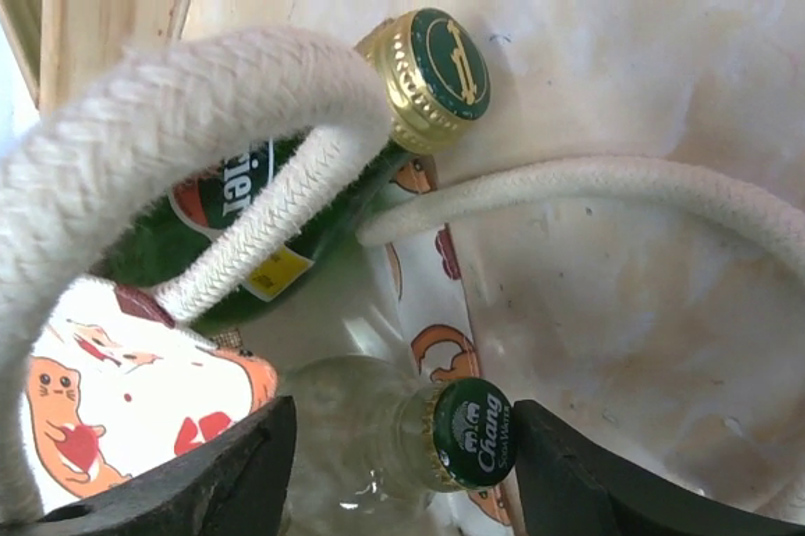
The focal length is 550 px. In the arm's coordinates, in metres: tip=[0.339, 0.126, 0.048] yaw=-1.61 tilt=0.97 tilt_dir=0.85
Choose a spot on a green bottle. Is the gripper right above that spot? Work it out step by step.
Green bottle: pixel (429, 63)
Spot straight below the gripper: (405, 412)
Gap right in the picture ≈ 0.011 m
Gap up in the picture ≈ 0.084 m
Picture right, in the arm's axes = (cos(yaw), sin(yaw)) = (cos(-1.61), sin(-1.61)) = (-0.039, -0.999)
Picture up, in the arm's axes = (-sin(yaw), cos(yaw)) = (0.999, -0.039)
Move = gap right × picture right + gap up × picture up = 0.011 × (-0.039, -0.999) + 0.084 × (0.999, -0.039) = (0.083, -0.014) m
Goal = tip + move = (0.339, 0.126) + (0.083, -0.014) = (0.422, 0.112) m
Length of the move = √(0.083² + (-0.014)²) = 0.084 m
Lined up (within 0.02 m)? 0.084 ≥ 0.02, so no
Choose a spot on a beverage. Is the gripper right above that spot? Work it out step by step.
Beverage: pixel (386, 439)
Spot straight below the gripper: (405, 412)
Gap right in the picture ≈ -0.002 m
Gap up in the picture ≈ -0.007 m
Picture right, in the arm's axes = (cos(yaw), sin(yaw)) = (cos(-1.61), sin(-1.61)) = (-0.039, -0.999)
Picture up, in the arm's axes = (-sin(yaw), cos(yaw)) = (0.999, -0.039)
Move = gap right × picture right + gap up × picture up = -0.002 × (-0.039, -0.999) + (-0.007) × (0.999, -0.039) = (-0.007, 0.002) m
Goal = tip + move = (0.339, 0.126) + (-0.007, 0.002) = (0.332, 0.128) m
Length of the move = √((-0.007)² + 0.002²) = 0.007 m
Lined up (within 0.02 m)? 0.007 < 0.02, so yes
